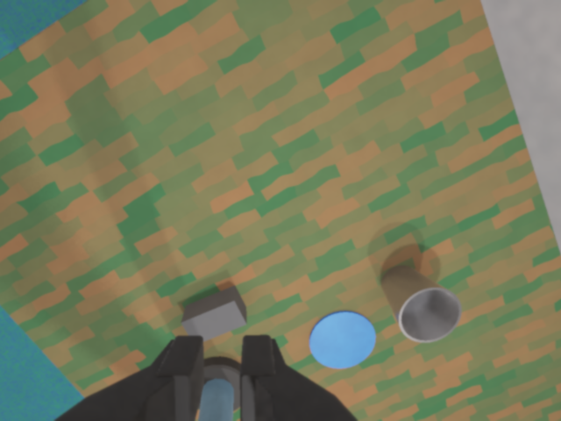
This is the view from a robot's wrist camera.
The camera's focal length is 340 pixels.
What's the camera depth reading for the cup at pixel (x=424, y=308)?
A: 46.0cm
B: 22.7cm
A
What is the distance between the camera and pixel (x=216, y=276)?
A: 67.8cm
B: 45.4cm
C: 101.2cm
B
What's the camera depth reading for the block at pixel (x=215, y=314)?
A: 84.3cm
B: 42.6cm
B
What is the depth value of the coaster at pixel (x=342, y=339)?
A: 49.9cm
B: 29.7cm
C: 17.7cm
A
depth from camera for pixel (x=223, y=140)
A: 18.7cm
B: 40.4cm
B
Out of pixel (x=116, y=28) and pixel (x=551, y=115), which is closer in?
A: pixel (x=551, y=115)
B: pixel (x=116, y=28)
B
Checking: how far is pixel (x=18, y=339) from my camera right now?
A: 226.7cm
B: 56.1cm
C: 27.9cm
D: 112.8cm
D
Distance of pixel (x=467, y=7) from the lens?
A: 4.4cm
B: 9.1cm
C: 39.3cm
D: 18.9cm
C
